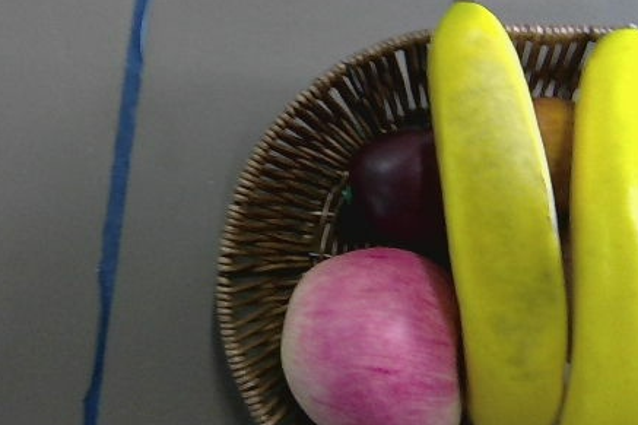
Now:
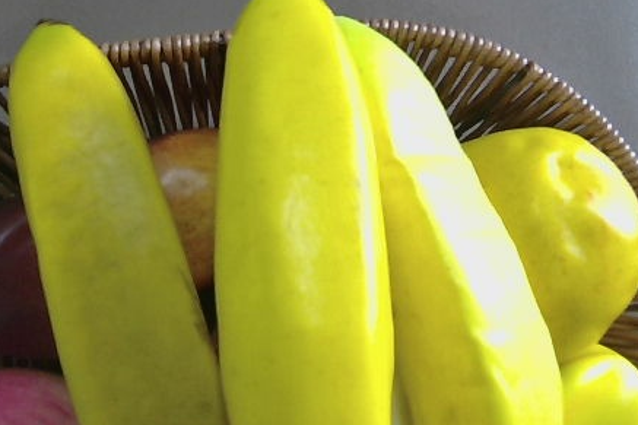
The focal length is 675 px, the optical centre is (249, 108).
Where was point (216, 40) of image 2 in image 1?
[586, 31]
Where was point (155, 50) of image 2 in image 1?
[538, 32]
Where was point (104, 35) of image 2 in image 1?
hidden
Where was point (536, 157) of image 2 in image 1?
out of view
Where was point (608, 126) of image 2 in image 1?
out of view
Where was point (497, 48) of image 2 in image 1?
out of view
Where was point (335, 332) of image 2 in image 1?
out of view
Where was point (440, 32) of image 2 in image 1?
out of view
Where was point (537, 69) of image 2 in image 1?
out of view
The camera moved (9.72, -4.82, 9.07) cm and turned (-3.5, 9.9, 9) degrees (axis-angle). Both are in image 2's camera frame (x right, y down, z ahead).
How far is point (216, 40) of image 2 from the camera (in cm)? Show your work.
In image 1: (586, 31)
Lens distortion: small
Corrected for the turn = (586, 31) rotated by (3.5, -9.9, -9) degrees = (436, -45)
Disparity in x = 436 − 216 = 220 px
Pixels from centre = 436 − 249 = 187 px
Depth = (focal length × move right − pixels from centre × move ahead) / disparity = (675 × 9.72 − 187 × 9.07) / 220 = (6561 − 1696.09) / 220 = 4864.91 / 220 = 22.1 cm
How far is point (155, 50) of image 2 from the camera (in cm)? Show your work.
In image 1: (538, 32)
Lens distortion: small
Corrected for the turn = (538, 32) rotated by (3.5, -9.9, -9) degrees = (393, -38)
Disparity in x = 393 − 155 = 238 px
Pixels from centre = 393 − 249 = 144 px
Depth = (focal length × move right − pixels from centre × move ahead) / disparity = (675 × 9.72 − 144 × 9.07) / 238 = (6561 − 1306.08) / 238 = 5254.92 / 238 = 22.1 cm
